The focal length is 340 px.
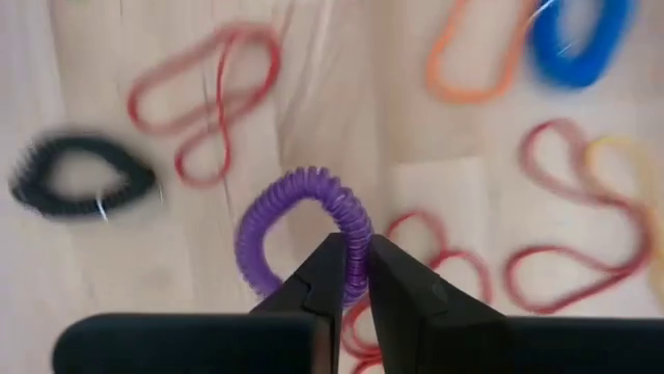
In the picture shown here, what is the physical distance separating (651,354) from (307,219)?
0.128 meters

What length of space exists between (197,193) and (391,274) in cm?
10.7

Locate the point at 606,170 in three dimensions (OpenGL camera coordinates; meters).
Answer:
(0.133, 0.009, -0.160)

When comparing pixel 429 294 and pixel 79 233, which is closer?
pixel 429 294

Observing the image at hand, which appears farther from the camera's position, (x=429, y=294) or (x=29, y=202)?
(x=29, y=202)

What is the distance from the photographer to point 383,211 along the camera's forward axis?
157mm

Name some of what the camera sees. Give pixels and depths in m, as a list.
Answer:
- black coil [77,187]: 0.150 m

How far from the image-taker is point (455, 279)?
161 millimetres

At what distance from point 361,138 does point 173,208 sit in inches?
3.61

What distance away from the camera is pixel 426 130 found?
0.508 feet

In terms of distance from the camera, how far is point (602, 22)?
148 mm

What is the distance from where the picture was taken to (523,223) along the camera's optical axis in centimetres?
16.0

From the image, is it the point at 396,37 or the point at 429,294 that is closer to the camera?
the point at 429,294

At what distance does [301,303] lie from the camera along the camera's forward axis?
62 mm

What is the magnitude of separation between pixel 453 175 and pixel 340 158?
54 millimetres

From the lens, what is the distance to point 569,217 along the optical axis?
0.161m

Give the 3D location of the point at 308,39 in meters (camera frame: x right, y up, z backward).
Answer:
(-0.009, 0.066, -0.149)

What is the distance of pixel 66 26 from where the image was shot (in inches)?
5.72
